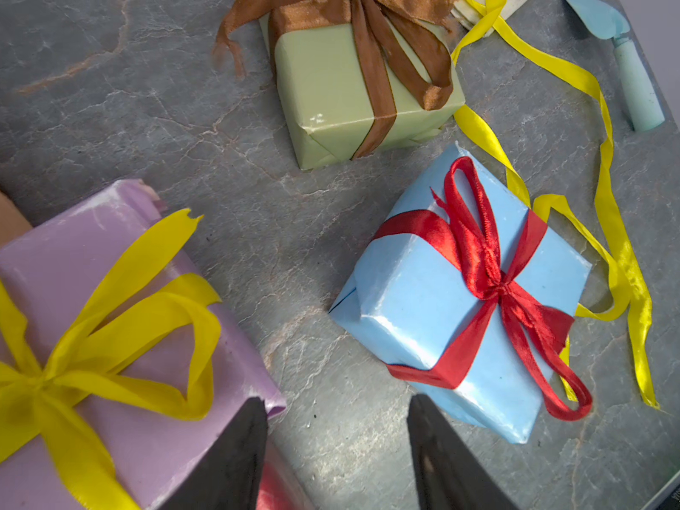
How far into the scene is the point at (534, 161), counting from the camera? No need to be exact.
13 inches
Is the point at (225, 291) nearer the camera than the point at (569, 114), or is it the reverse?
the point at (225, 291)
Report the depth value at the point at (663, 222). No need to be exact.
14 inches
